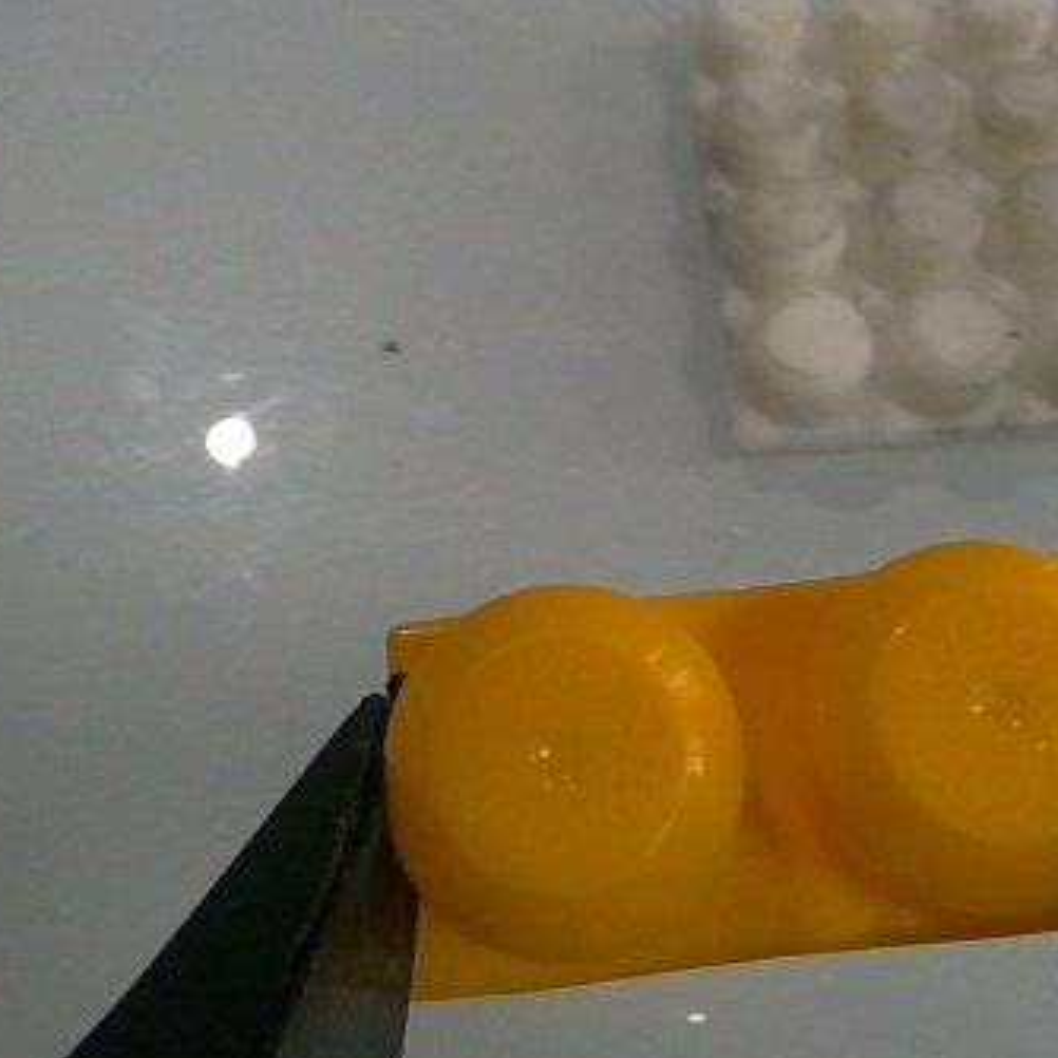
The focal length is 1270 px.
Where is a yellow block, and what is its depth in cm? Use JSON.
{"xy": [910, 752], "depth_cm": 8.6}
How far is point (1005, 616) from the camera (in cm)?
8.9
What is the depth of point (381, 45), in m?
0.342
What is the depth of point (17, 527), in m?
0.273
